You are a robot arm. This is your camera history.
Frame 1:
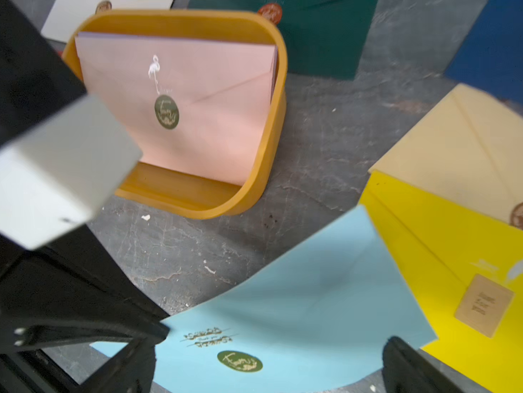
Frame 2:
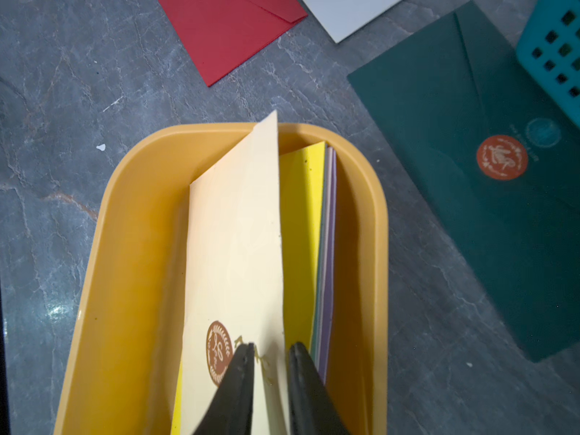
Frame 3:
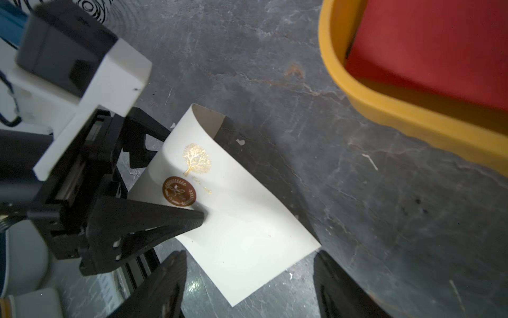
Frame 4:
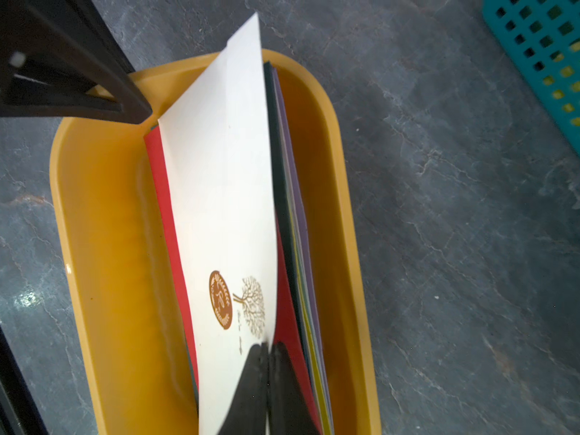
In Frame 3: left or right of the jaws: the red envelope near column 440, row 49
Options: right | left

right

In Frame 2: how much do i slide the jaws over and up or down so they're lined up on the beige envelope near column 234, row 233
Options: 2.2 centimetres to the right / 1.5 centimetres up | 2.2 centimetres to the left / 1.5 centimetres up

2.2 centimetres to the left / 1.5 centimetres up

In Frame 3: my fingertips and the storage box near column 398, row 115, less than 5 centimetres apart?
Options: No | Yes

No

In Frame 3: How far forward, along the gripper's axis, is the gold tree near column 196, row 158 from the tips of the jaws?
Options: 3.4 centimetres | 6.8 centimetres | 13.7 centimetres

6.8 centimetres

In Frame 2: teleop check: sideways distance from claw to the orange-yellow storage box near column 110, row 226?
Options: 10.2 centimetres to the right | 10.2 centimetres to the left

10.2 centimetres to the left

